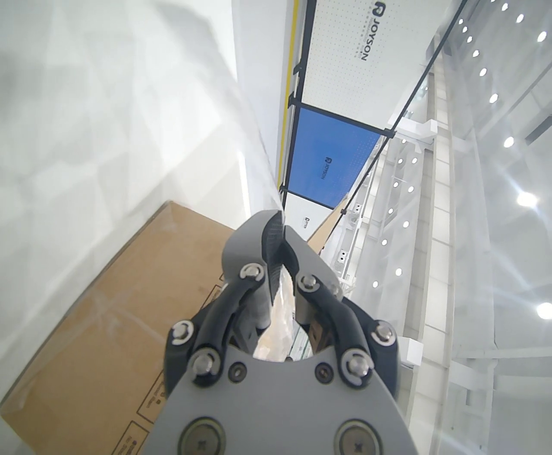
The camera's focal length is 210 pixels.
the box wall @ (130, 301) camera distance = 18 centimeters
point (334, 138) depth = 238 centimeters
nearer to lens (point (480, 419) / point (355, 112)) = point (355, 112)
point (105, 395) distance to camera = 14 centimeters
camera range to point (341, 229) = 649 centimeters
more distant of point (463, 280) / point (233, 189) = point (463, 280)
